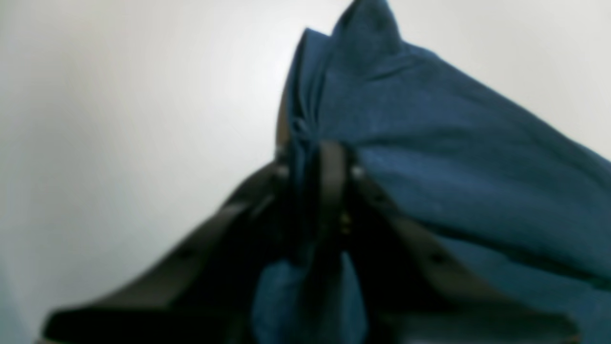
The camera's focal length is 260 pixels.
Question: The surface at x=223, y=230 or the surface at x=600, y=71, which one's closer?
[A] the surface at x=223, y=230 [B] the surface at x=600, y=71
Answer: [A] the surface at x=223, y=230

Question: In this picture, how far from the camera is the surface at x=608, y=38?
[A] 7.2 inches [B] 15.7 inches
Answer: [A] 7.2 inches

Question: Camera-to-surface at x=333, y=189 range?
[A] 3.8 inches [B] 2.4 inches
Answer: [A] 3.8 inches

Question: Could you tell me how far apart the surface at x=600, y=71 and the surface at x=463, y=279 really are?
[A] 17.6 inches [B] 9.2 inches
Answer: [B] 9.2 inches

Question: Work out how far the surface at x=485, y=307 is from the camera's viewpoint.
[A] 2.0 inches [B] 1.4 inches
Answer: [A] 2.0 inches

Question: How much distance separates the camera from the surface at x=477, y=306?
[A] 1.0 inches [B] 2.0 inches [C] 0.5 inches [D] 4.1 inches
Answer: [B] 2.0 inches

Question: Give me the direct distance from the surface at x=477, y=306 to the surface at x=333, y=189.
[A] 2.2 inches [B] 6.7 inches [C] 3.8 inches
Answer: [A] 2.2 inches

Question: Give me the range from the camera to the surface at x=463, y=279.
[A] 4.4 inches [B] 2.2 inches [C] 8.6 inches [D] 16.8 inches
Answer: [B] 2.2 inches

